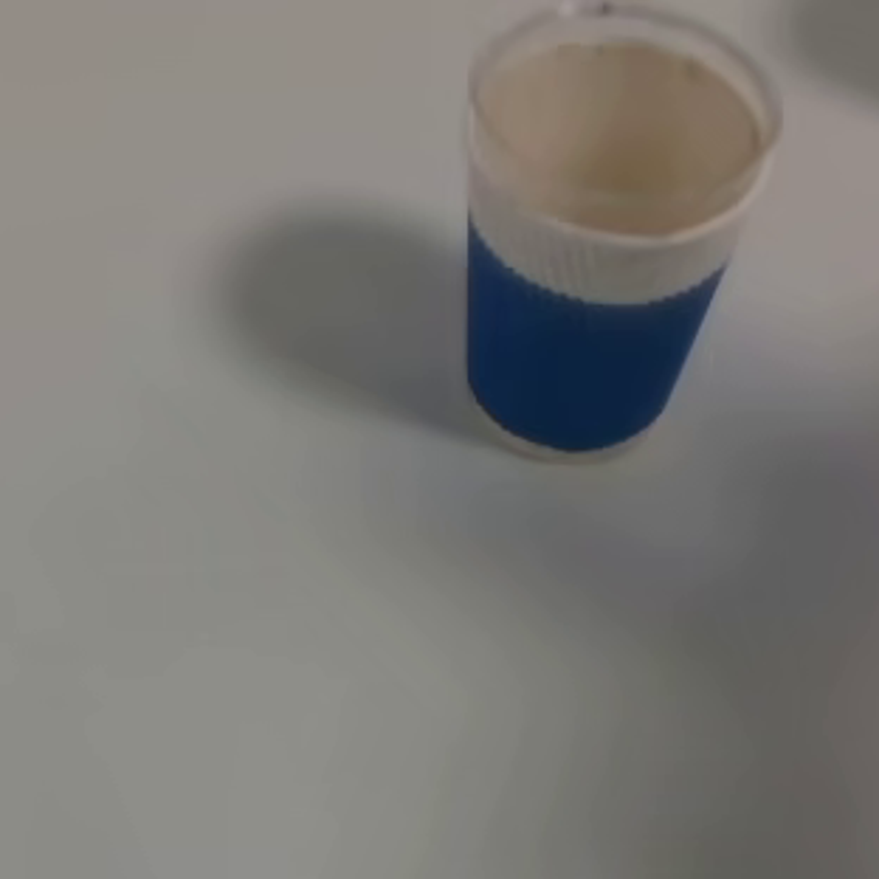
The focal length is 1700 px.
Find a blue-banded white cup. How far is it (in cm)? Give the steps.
Location: (598, 277)
Edge pixels: (471, 231), (739, 231)
Span in the image = 739 − 471 = 268 px
True span ≈ 5.6 cm
Distance from the camera = focal length × true span ÷ span in the image = 1700 × 5.6 ÷ 268 = 35.5 cm
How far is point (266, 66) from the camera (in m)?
0.511
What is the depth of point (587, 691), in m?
0.385
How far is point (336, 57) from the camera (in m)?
0.514
